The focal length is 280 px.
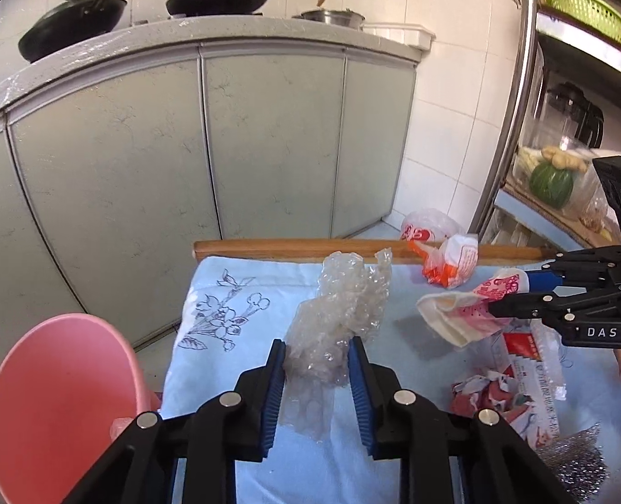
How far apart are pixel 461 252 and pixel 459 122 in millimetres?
817

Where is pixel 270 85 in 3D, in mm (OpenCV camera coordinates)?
(-92, -384, 556)

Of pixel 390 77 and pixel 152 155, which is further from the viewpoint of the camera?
pixel 390 77

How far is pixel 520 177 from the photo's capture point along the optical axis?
0.447 meters

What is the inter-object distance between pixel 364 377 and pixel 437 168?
3.482ft

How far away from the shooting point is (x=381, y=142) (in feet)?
3.043

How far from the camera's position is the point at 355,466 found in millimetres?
140

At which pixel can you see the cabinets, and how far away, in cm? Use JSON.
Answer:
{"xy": [139, 174], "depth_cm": 46.9}

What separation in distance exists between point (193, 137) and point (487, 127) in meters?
0.880

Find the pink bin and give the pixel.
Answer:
(61, 412)

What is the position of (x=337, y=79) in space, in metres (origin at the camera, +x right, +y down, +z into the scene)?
(0.069, -0.475, 0.660)

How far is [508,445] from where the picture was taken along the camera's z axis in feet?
0.145

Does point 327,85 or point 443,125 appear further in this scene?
point 443,125

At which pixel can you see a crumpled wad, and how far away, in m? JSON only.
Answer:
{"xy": [479, 390], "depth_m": 0.162}

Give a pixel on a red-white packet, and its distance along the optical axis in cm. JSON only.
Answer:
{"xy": [533, 376], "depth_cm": 16.1}

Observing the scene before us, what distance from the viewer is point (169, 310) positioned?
680 millimetres

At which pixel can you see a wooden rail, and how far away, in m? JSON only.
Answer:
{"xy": [274, 246], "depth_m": 0.298}

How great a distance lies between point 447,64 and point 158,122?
912mm

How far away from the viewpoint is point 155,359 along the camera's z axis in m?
0.661

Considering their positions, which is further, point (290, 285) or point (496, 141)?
point (496, 141)

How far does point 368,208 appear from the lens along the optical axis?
3.590 ft

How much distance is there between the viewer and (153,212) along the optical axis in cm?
53.1
